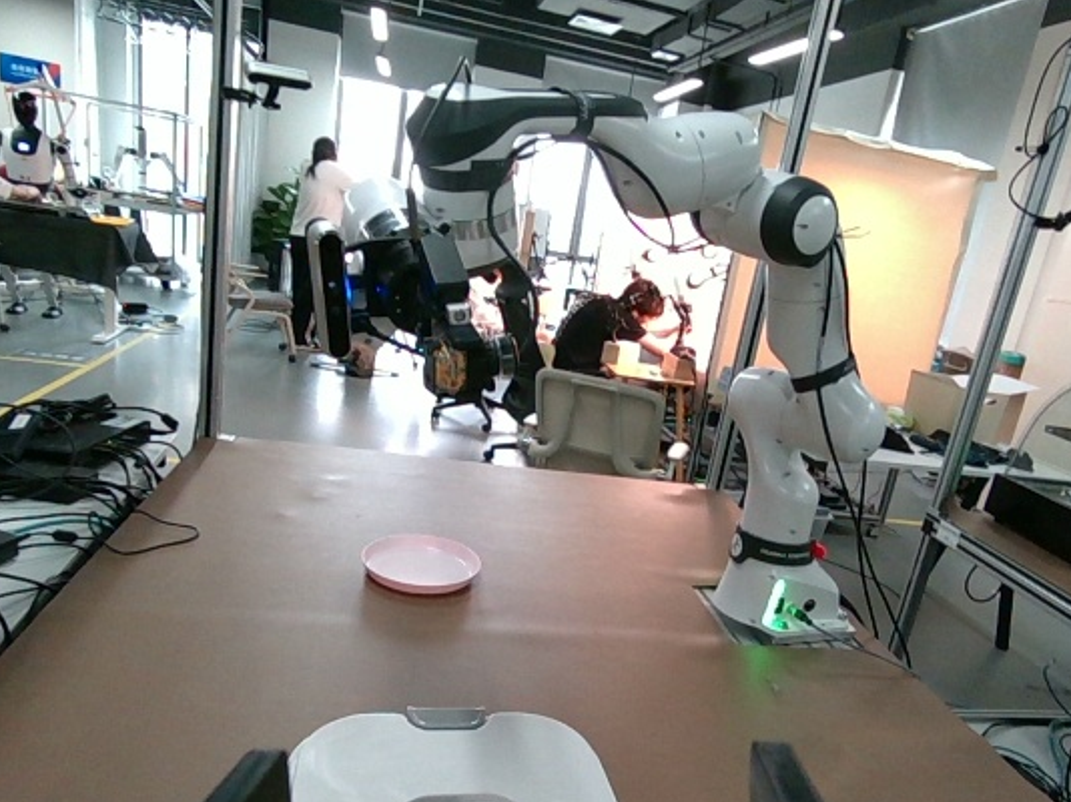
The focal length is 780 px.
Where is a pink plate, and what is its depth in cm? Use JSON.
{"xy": [410, 562], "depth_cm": 121.0}
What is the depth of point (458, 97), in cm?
71.1
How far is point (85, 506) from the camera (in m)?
1.228
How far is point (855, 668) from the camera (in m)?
1.156
